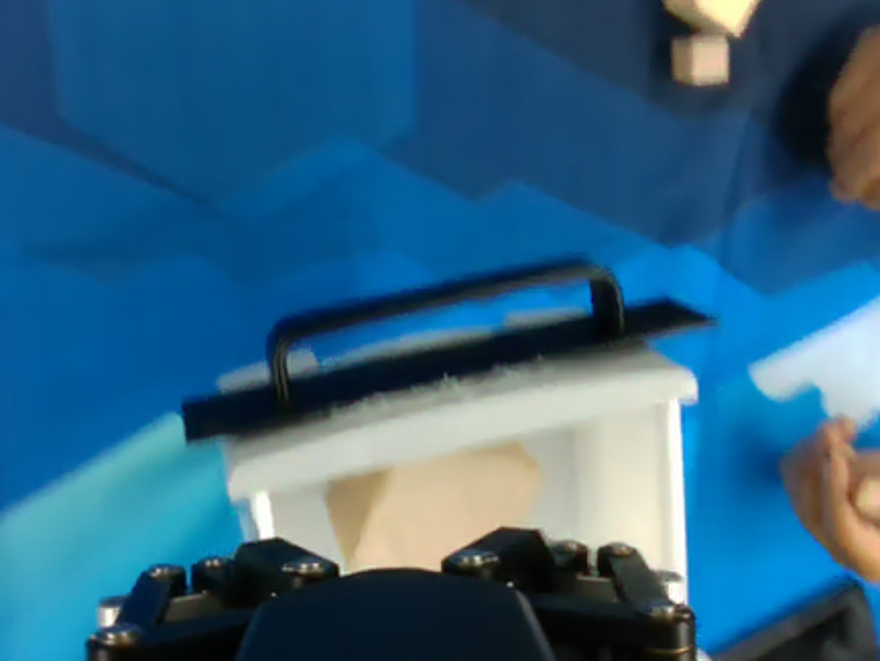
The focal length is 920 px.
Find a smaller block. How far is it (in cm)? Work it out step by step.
Location: (702, 51)
Opposite edges: (673, 59), (728, 59)
Size in the image = 728 - 673 = 55 px
Physical size ≈ 2.7 cm
Distance from the camera = focal length * physical size / size in the image = 920 * 2.7 / 55 = 45.2 cm
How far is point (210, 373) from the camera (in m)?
0.484
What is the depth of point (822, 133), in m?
0.523
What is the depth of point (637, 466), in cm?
36.3
